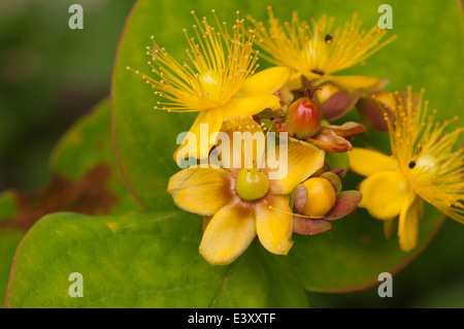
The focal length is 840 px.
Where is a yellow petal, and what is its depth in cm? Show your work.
Position in the image: (228, 233)
Edge pixels: (208, 262), (249, 205)
Apparent size = sqrt((249 - 208)**2 + (262 - 205)**2) = 70 px
Real size ~ 1.3 cm
Depth = focal length * real size / apparent size = 840 * 1.3 / 70 = 15.6 cm
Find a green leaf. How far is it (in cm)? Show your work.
Position in the image: (141, 267)
Edge pixels: (15, 257), (300, 286)
Apparent size = sqrt((300 - 15)**2 + (286 - 257)**2) = 286 px
Real size ~ 5.5 cm
Depth = focal length * real size / apparent size = 840 * 5.5 / 286 = 16.2 cm
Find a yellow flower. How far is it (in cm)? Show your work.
Position in the image: (214, 78)
Edge pixels: (128, 68), (289, 74)
Apparent size = sqrt((289 - 128)**2 + (74 - 68)**2) = 161 px
Real size ~ 3.1 cm
Depth = focal length * real size / apparent size = 840 * 3.1 / 161 = 16.2 cm
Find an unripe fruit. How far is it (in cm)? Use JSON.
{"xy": [303, 118], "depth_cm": 15.2}
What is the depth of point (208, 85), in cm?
16.1
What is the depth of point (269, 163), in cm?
15.6
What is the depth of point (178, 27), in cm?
17.0
